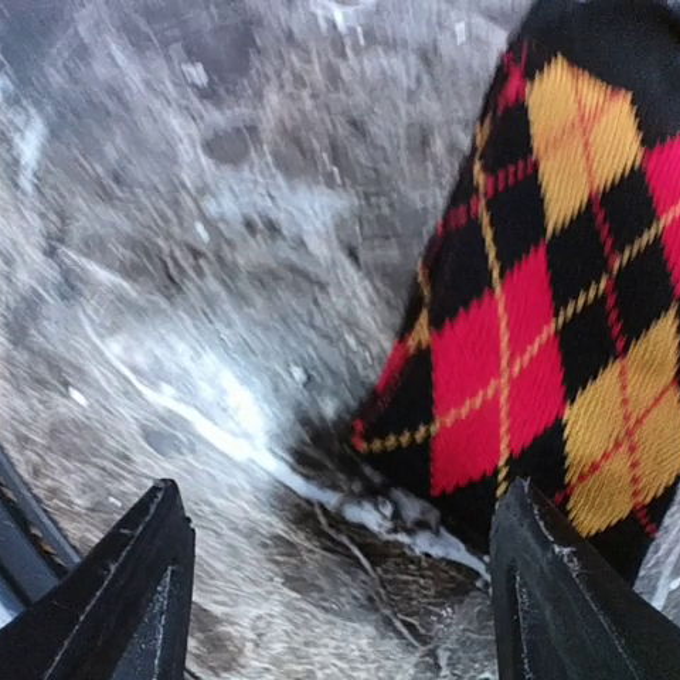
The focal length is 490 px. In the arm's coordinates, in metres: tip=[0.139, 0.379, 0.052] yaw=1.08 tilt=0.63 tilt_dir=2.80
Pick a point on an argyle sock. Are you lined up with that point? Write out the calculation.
Argyle sock: at (547, 364)
Going straight down, the gripper lands at: (360, 465)
Offset right in the image ≈ 0.042 m
Offset up in the image ≈ 0.025 m
Image right, in the arm's axes = (cos(yaw), sin(yaw)) = (cos(1.08), sin(1.08)) = (0.471, 0.882)
Image up, in the arm's axes = (-sin(yaw), cos(yaw)) = (-0.882, 0.471)
Move = offset right × image right + offset up × image up = 0.042 × (0.471, 0.882) + 0.025 × (-0.882, 0.471) = (-0.002, 0.049) m
Target = tip + move = (0.139, 0.379) + (-0.002, 0.049) = (0.137, 0.428) m
Distance to move = √((-0.002)² + 0.049²) = 0.049 m
Lined up (within 0.02 m)? 0.049 ≥ 0.02, so no
